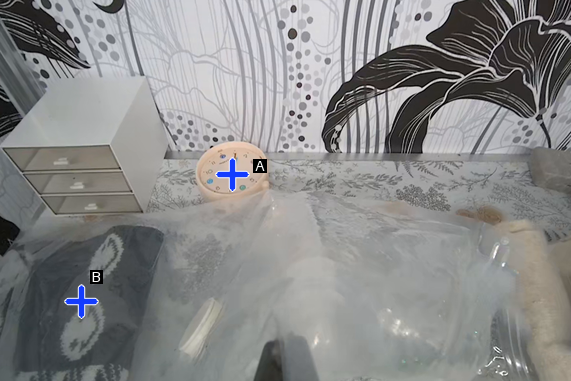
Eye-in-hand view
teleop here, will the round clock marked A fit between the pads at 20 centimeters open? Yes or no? yes
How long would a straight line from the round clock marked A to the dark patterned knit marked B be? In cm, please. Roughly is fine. roughly 27 centimeters
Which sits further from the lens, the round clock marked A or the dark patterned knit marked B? the round clock
